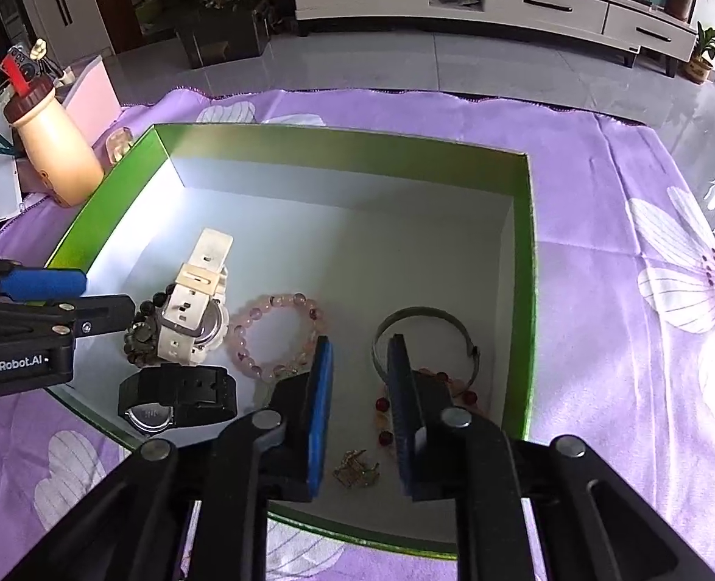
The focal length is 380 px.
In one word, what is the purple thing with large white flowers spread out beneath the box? Tablecloth
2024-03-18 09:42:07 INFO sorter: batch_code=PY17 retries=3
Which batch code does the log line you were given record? PY17
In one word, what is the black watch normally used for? Timekeeping
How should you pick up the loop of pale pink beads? Grip it gently and lift slowly so the string holding the beads doesn't snap.
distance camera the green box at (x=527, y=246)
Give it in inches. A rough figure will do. Approximately 7 inches
